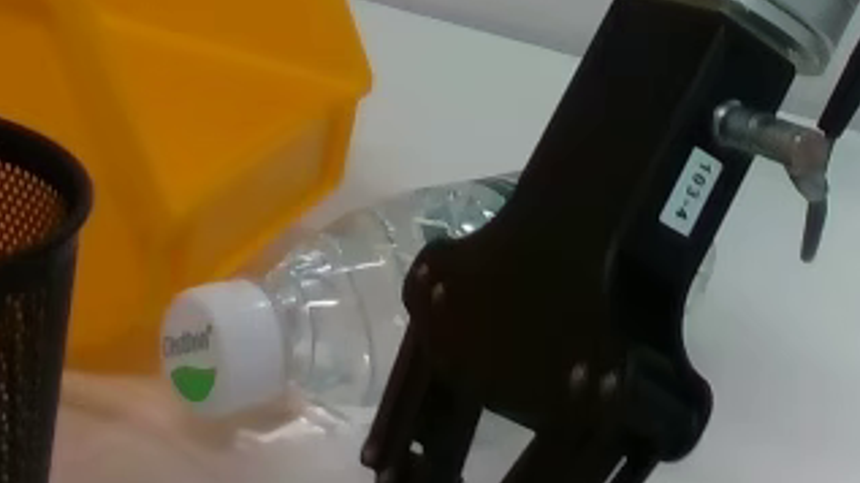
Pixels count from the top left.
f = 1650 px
Q1. Calculate the distance from the white cap at x=223, y=348 to the bottle at x=313, y=329. [cm] Tell me briefly.
A1. 2.6 centimetres or so.

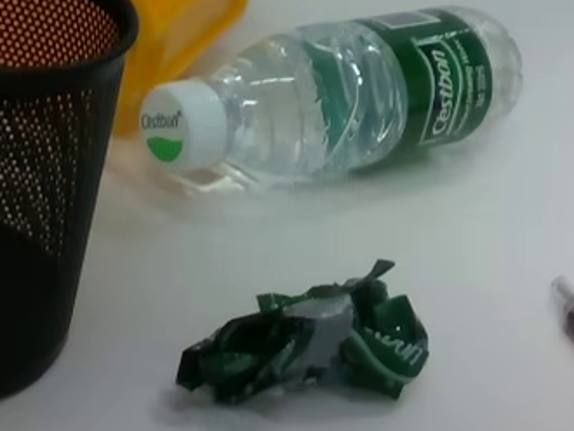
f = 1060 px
Q2. Calculate the distance from the bottle at x=329, y=99 to the white cap at x=185, y=134. [cm] Tell me briefly.
A2. 6.3 centimetres or so.

